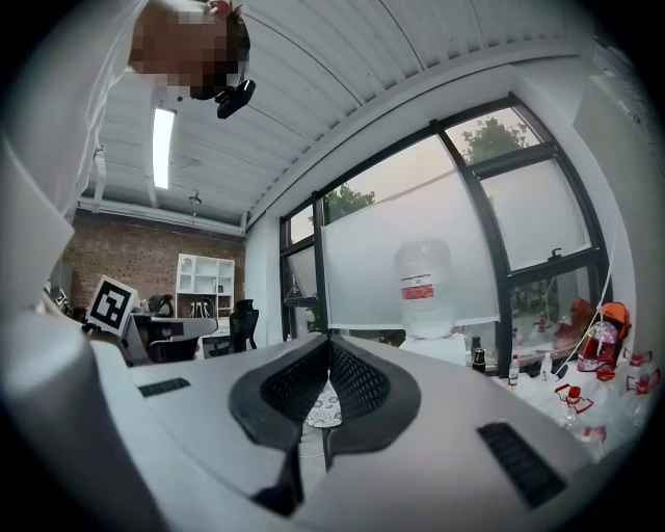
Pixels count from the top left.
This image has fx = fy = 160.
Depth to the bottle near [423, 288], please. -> 0.60 m.
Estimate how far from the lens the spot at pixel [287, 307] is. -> 2.26 m.
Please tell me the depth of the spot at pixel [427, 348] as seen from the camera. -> 0.56 m.
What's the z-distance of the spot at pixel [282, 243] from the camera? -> 2.45 m.
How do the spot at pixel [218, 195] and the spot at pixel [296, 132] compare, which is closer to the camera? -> The spot at pixel [296, 132].
